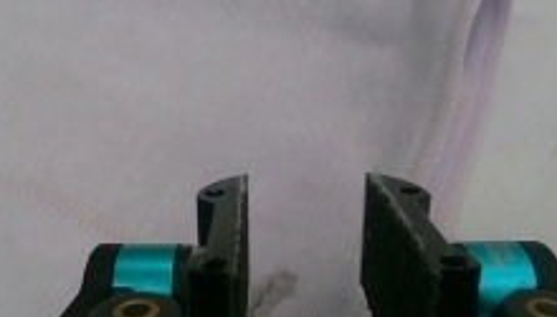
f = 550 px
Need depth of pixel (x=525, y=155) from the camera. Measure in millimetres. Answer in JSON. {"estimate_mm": 145}
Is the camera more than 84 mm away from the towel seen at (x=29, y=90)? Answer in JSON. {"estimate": true}
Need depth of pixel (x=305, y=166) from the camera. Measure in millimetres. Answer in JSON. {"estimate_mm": 153}
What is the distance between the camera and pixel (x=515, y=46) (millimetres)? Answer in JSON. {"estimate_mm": 165}
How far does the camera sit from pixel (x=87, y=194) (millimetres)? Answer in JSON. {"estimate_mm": 163}
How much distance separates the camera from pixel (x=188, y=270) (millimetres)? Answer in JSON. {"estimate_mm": 71}
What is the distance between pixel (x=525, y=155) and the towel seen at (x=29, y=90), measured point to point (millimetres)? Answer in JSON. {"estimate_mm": 159}
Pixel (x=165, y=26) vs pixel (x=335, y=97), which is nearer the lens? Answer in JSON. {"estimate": "pixel (x=335, y=97)"}
